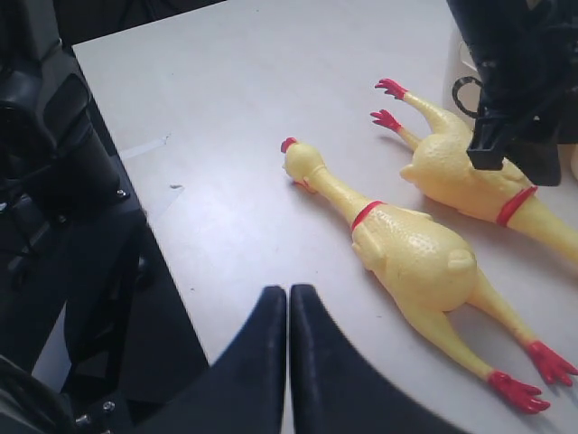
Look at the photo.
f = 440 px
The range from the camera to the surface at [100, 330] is 21.6in.
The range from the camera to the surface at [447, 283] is 15.2in.
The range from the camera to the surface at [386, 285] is 16.8in.
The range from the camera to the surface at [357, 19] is 33.5in.
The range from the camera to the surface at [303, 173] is 21.0in.
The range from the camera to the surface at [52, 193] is 19.4in.
